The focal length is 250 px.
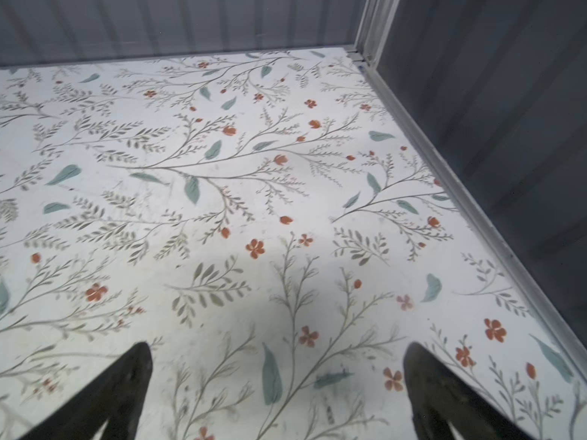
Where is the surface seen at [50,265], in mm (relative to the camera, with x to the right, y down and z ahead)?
(-200, 35, 198)

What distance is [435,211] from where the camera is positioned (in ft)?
0.87

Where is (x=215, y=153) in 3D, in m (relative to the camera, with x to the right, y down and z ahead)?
(-0.088, -0.070, 0.278)

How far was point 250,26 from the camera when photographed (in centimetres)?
40.8

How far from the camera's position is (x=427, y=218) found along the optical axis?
0.26m

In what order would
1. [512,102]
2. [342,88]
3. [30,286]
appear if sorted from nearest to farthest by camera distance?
[30,286] < [512,102] < [342,88]

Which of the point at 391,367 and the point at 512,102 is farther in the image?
the point at 512,102

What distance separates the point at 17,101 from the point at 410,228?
18.92 inches

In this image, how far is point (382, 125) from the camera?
329 millimetres

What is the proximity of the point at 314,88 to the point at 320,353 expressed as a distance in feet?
1.03

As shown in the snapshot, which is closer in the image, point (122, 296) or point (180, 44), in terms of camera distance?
point (122, 296)

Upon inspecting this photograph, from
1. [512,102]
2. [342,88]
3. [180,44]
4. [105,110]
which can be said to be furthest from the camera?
[180,44]

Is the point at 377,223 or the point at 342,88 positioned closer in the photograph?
the point at 377,223

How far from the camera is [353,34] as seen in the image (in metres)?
0.46

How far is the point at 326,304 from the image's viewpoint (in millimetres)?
206

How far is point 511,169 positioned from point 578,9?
13.0 cm

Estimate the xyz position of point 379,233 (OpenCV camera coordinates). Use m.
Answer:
(0.080, 0.011, 0.246)

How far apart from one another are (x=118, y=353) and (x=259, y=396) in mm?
102

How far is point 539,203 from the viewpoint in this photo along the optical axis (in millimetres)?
268

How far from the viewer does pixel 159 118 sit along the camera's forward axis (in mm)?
298

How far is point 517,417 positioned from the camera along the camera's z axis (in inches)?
7.16

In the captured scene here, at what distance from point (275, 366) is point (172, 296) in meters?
0.09

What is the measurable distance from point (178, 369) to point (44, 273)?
135 mm
